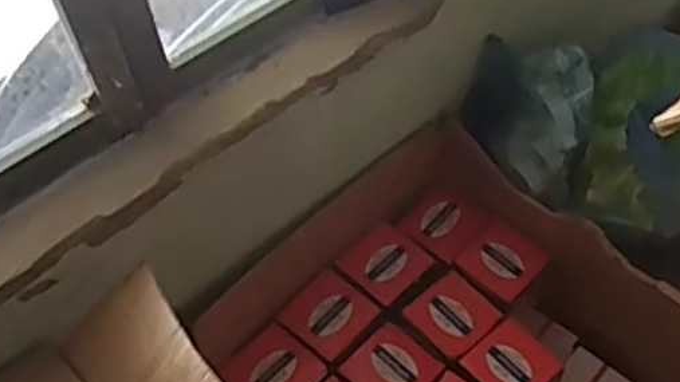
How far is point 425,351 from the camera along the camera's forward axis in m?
1.26

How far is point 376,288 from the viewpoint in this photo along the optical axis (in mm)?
1319

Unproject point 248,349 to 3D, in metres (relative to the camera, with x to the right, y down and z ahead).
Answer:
(-0.135, 0.241, 1.260)

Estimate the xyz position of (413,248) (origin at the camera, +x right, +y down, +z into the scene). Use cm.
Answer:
(12.4, 9.6, 136.3)

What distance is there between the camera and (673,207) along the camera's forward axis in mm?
1171

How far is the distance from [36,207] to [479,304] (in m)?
0.67

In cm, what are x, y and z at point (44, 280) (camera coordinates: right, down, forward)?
(-31.5, 9.9, 93.1)

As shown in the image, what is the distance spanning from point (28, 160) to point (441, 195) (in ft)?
2.21

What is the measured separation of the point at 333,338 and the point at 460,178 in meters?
0.35

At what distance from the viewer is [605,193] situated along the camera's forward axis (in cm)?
123.9

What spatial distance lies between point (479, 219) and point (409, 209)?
0.12 m

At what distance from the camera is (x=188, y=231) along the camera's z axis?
1.05m

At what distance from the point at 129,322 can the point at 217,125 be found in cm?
25.1

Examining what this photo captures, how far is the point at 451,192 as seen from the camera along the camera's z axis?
4.592 ft

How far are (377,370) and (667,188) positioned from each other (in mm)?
508

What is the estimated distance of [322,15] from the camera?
1.12 m

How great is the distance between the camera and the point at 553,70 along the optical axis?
4.198 feet

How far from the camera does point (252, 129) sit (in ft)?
3.39
